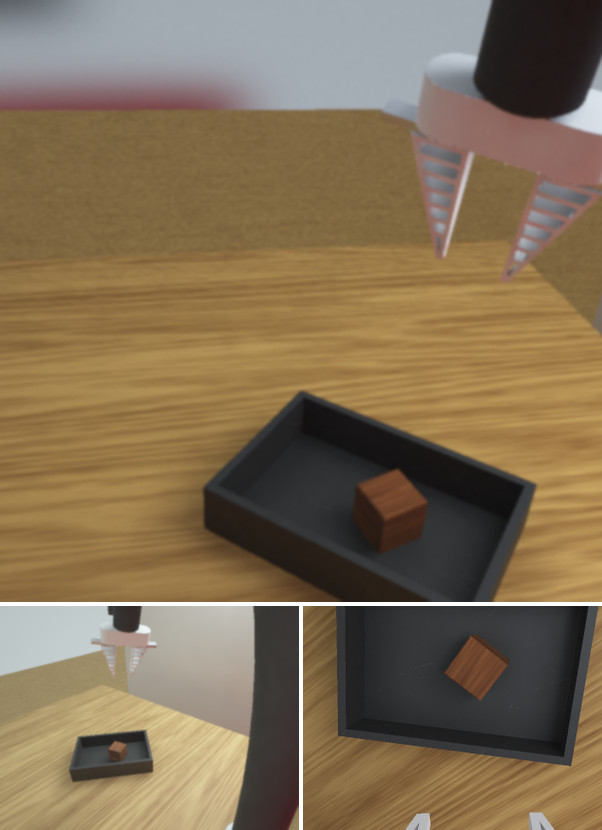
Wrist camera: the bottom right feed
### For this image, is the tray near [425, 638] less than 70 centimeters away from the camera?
yep

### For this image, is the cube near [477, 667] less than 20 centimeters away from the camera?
nope

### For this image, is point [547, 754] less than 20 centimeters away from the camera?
nope

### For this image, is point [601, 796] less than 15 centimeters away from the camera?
nope

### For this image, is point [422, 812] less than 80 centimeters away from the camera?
yep

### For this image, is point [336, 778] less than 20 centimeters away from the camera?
nope

